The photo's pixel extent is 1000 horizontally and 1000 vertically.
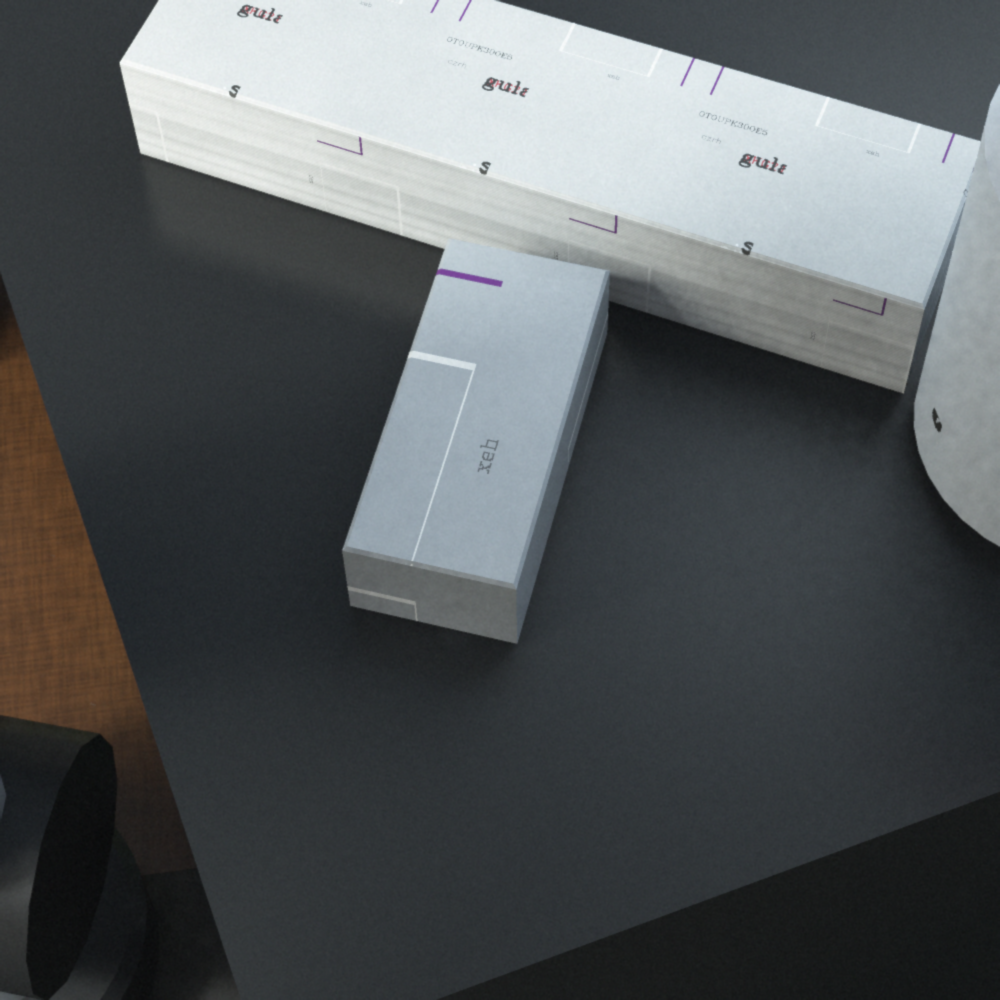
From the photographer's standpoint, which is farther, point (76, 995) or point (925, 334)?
point (76, 995)

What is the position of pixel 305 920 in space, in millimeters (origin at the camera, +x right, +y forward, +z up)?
(-39, 465, -84)

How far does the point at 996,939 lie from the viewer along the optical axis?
1.875 feet

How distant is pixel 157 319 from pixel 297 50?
70 mm

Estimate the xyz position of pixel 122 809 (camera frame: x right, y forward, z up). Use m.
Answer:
(-0.123, 0.754, -0.101)

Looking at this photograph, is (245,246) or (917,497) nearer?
(917,497)

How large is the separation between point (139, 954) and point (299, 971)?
25.0 centimetres

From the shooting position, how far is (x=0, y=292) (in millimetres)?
861

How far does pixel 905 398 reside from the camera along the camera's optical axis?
0.526 metres

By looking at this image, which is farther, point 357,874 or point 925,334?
point 925,334

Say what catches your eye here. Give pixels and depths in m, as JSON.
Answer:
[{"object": "box", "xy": [478, 441], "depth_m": 0.492}]

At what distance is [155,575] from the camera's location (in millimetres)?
506

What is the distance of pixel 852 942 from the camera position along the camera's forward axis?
20.79 inches

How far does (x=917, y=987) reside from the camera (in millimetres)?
582

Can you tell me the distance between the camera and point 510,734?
0.485 m

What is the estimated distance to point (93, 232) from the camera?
55.4cm

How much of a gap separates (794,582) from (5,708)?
35.8cm

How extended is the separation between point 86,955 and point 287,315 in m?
0.246
